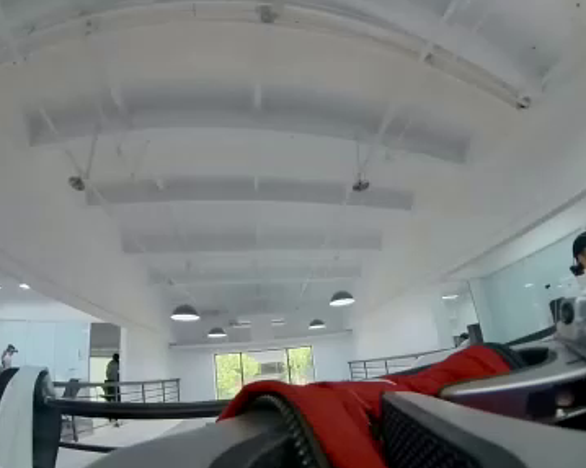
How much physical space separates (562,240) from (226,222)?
6580 millimetres

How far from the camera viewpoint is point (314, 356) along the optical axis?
25.583ft

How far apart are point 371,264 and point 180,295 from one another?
5.782 m

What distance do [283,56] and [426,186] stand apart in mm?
3255

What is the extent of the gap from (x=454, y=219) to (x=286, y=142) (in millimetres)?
2923

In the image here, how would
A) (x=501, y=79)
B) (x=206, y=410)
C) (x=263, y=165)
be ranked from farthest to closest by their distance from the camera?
(x=263, y=165) > (x=501, y=79) > (x=206, y=410)

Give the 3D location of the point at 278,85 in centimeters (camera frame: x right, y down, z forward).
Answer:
(-21.7, -163.2, 262.9)

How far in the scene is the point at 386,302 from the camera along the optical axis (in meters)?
5.723

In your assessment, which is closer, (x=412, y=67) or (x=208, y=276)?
(x=412, y=67)

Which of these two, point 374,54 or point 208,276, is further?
point 208,276

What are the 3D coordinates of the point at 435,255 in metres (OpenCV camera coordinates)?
(2.600, 0.343, 4.041)

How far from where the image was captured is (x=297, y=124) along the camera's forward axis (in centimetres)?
297.0

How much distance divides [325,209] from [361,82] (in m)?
2.613

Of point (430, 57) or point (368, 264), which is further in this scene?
point (368, 264)

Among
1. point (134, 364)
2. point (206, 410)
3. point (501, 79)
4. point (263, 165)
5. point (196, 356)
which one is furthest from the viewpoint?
point (196, 356)

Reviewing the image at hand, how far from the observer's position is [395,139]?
308.5 centimetres

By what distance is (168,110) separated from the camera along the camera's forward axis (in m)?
2.804

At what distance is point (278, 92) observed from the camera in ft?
8.859

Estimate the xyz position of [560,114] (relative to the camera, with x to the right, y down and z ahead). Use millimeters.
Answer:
(2888, -1562, 1695)

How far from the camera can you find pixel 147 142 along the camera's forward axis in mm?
3288

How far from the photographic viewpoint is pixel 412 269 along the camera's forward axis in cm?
470.2

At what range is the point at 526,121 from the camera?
84.69 inches

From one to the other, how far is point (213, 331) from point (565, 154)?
8684mm
